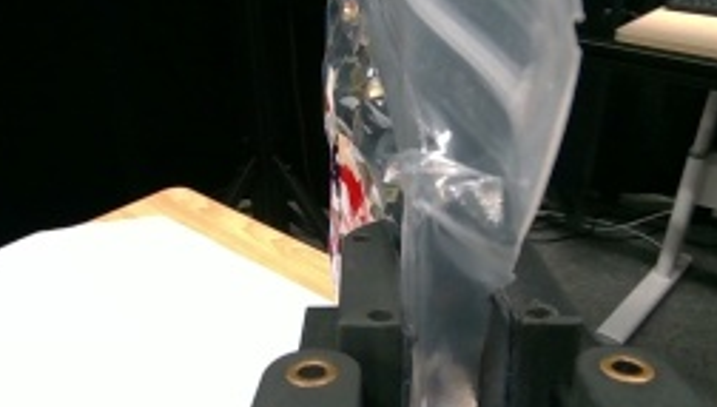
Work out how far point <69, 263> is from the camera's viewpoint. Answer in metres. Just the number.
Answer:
0.603
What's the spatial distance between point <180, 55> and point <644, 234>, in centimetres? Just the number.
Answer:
138.4
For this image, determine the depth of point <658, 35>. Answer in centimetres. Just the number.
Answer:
105.3
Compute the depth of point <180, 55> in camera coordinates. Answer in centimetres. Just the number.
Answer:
142.4
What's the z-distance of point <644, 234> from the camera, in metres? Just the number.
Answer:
1.817
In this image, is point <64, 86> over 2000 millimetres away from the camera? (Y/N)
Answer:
N
